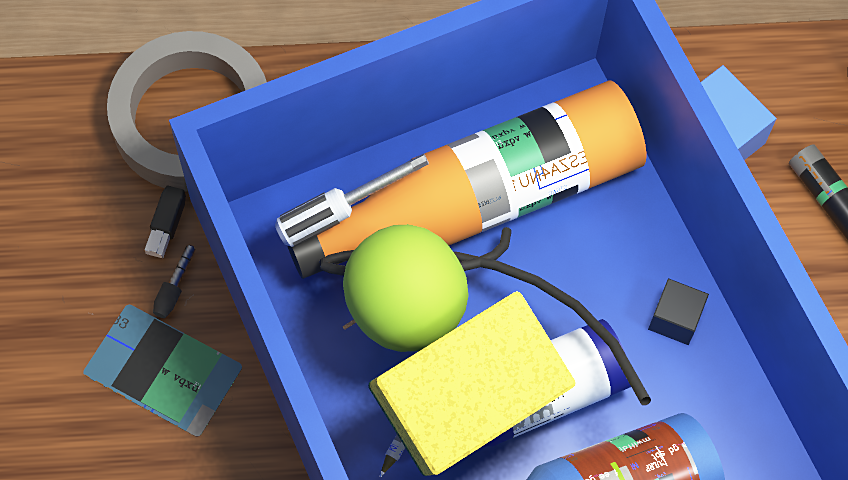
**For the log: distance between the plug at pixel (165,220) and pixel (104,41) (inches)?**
43.6 inches

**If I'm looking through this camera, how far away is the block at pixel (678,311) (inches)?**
43.6 inches

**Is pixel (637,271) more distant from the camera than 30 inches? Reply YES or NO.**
YES

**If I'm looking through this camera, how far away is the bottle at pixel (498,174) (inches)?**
43.6 inches

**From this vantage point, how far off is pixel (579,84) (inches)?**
47.1 inches

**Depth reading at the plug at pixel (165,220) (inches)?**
45.0 inches

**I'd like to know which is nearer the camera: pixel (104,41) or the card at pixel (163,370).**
the card at pixel (163,370)

